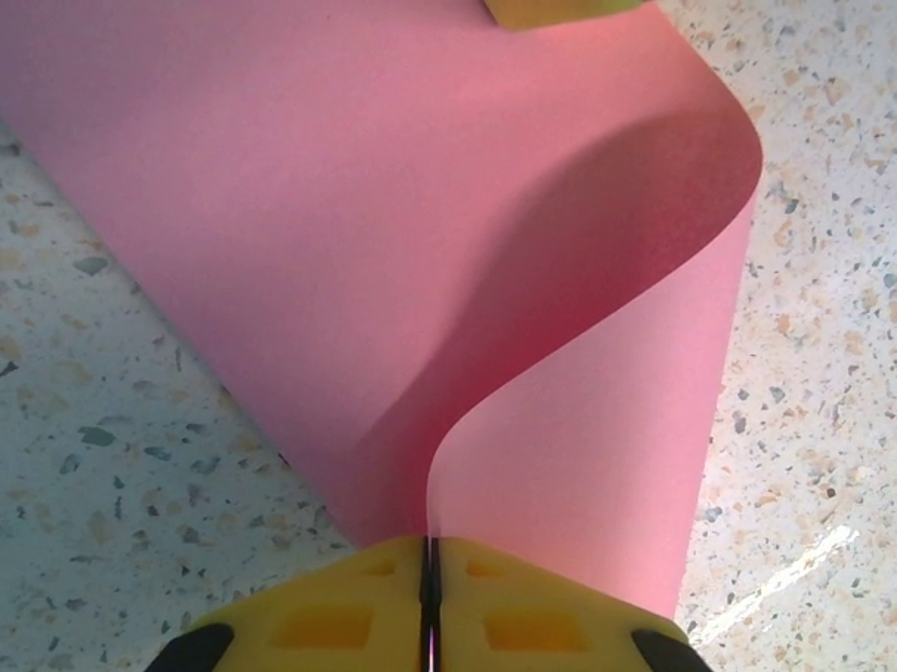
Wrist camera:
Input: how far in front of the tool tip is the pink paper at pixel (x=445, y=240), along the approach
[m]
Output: 0.025 metres
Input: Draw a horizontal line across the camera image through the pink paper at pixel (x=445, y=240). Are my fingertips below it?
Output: yes
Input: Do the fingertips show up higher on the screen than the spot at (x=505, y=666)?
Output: yes
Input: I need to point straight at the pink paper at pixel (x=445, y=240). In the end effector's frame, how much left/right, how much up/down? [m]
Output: right 0.002 metres; up 0.047 metres
